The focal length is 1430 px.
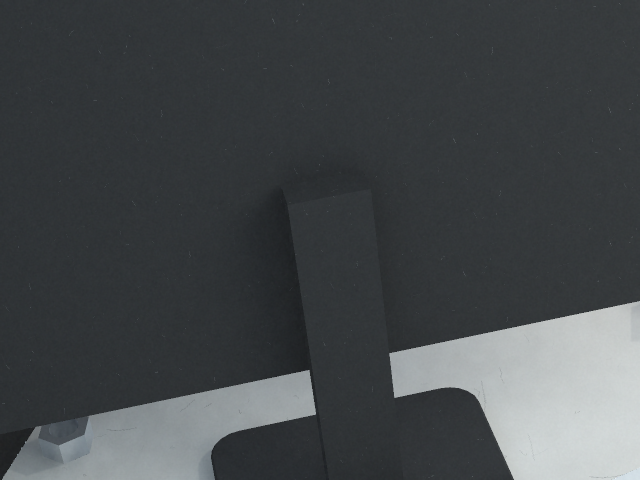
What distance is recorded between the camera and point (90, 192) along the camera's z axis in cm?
91.5

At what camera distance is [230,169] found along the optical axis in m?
0.925

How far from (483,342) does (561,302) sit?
203 millimetres

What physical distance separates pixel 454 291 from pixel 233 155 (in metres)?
0.198

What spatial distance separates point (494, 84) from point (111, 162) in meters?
0.252

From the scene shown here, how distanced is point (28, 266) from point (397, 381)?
14.97 inches

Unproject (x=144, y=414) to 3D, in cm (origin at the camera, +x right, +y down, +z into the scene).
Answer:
(-14.8, 14.7, 120.0)

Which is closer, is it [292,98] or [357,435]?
[292,98]

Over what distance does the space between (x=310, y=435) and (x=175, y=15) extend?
409mm

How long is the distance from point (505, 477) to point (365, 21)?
38.1 cm

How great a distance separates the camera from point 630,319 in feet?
4.039

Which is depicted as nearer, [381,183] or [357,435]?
[381,183]

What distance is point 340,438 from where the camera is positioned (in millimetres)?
1027

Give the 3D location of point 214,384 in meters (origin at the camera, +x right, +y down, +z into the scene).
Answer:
(-0.075, 0.103, 1.014)

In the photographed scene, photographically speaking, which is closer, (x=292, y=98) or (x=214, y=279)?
(x=292, y=98)

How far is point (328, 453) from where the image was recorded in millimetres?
1032

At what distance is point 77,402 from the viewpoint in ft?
3.282

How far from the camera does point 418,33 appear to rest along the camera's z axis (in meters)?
0.899

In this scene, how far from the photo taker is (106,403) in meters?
1.005

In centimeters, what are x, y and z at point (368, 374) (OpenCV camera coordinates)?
(3.4, 9.4, 100.1)

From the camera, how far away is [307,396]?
119.4cm
